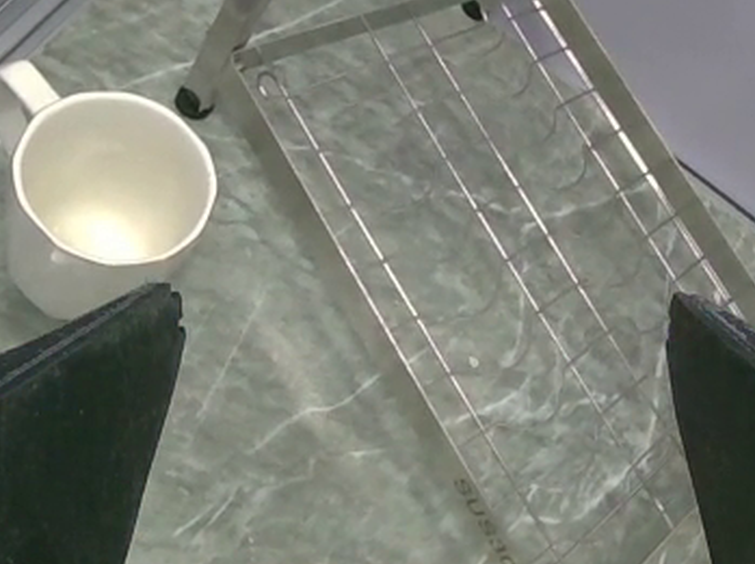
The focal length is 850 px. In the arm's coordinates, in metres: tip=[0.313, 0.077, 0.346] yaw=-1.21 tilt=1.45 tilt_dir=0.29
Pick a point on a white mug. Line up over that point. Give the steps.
White mug: at (115, 182)
Spot straight below the gripper: (84, 562)
Gap right in the picture ≈ -0.035 m (as if seen from straight overhead; perspective puts the point's pixel right of the landing spot)
Gap up in the picture ≈ 0.161 m
Picture right, in the arm's axes = (cos(yaw), sin(yaw)) = (cos(-1.21), sin(-1.21)) = (0.353, -0.936)
Picture up, in the arm's axes = (-sin(yaw), cos(yaw)) = (0.936, 0.353)
Move = gap right × picture right + gap up × picture up = -0.035 × (0.353, -0.936) + 0.161 × (0.936, 0.353) = (0.138, 0.090) m
Goal = tip + move = (0.313, 0.077) + (0.138, 0.090) = (0.451, 0.167) m
Length of the move = √(0.138² + 0.090²) = 0.165 m
Lined up to begin with (within 0.02 m)? 0.165 ≥ 0.02, so no
